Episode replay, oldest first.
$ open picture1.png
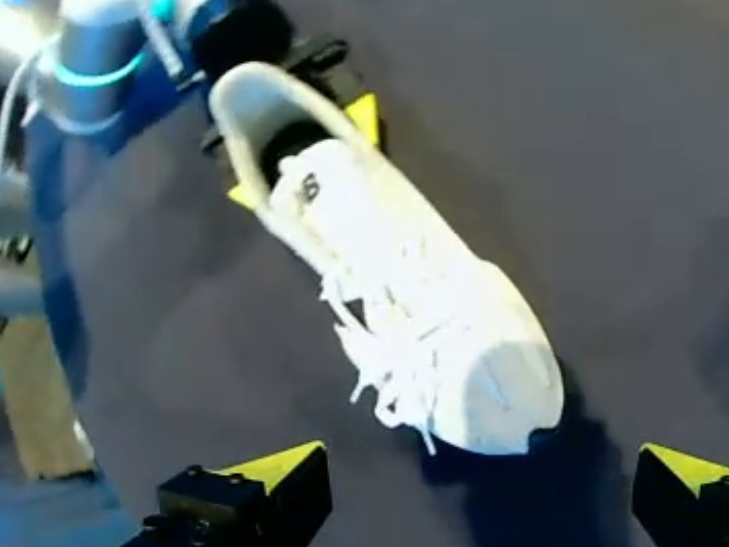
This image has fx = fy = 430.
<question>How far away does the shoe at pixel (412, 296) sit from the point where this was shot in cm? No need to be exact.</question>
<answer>Roughly 22 centimetres</answer>
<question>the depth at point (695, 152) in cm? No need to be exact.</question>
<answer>Roughly 25 centimetres</answer>
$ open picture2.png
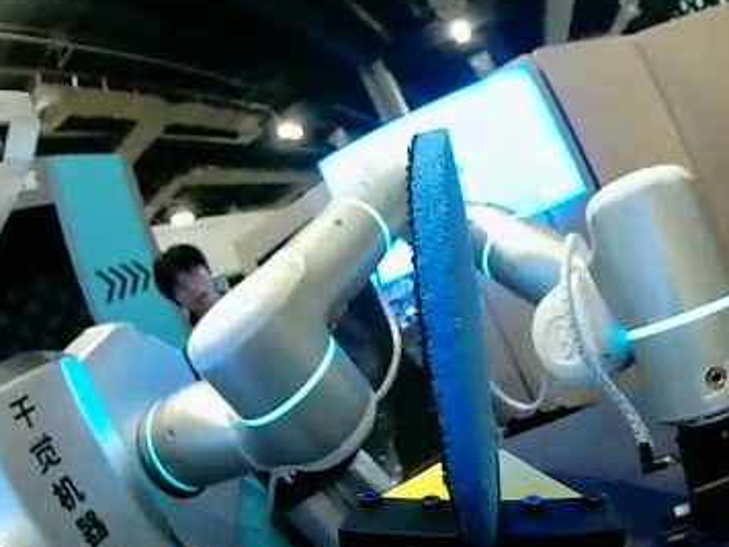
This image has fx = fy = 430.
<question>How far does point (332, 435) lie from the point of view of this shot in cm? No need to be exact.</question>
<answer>Roughly 37 centimetres</answer>
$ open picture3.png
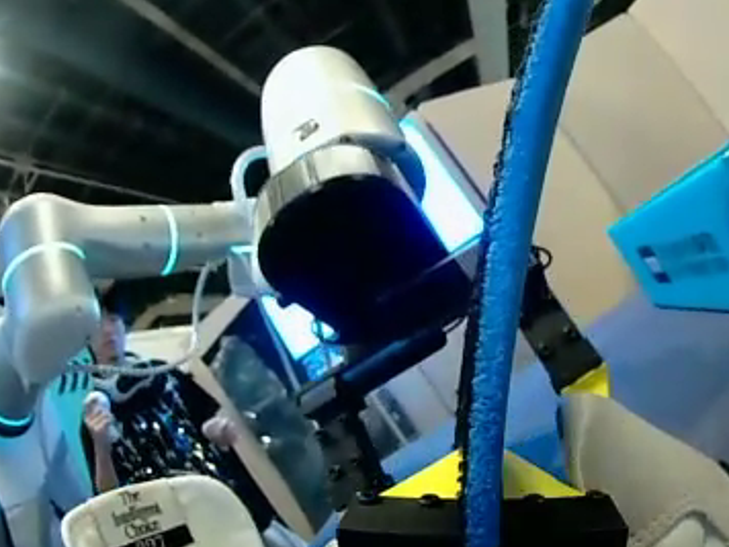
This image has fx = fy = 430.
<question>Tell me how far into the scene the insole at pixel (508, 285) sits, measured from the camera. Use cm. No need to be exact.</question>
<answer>Roughly 6 centimetres</answer>
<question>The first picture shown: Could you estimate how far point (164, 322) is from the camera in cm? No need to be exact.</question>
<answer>Roughly 37 centimetres</answer>
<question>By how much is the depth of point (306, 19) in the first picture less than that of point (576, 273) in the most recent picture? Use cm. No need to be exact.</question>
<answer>140 centimetres</answer>
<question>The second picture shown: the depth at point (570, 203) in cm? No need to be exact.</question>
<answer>Roughly 172 centimetres</answer>
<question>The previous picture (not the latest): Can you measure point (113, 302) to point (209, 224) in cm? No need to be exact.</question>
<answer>Roughly 188 centimetres</answer>
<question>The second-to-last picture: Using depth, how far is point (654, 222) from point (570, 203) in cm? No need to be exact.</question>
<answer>Roughly 166 centimetres</answer>
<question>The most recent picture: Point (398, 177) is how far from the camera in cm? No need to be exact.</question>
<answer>Roughly 17 centimetres</answer>
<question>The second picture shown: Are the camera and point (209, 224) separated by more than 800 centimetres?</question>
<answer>No</answer>
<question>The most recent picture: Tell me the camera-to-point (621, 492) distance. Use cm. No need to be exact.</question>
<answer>Roughly 7 centimetres</answer>
